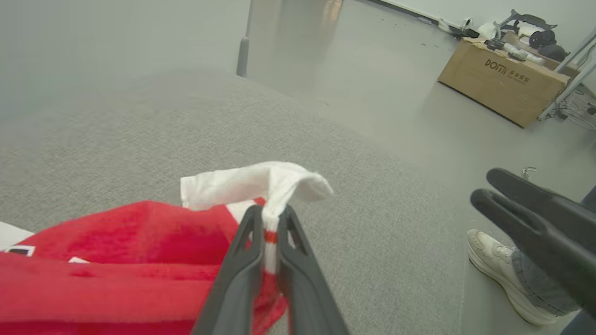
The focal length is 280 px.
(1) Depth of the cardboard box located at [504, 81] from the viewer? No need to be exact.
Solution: 59 inches
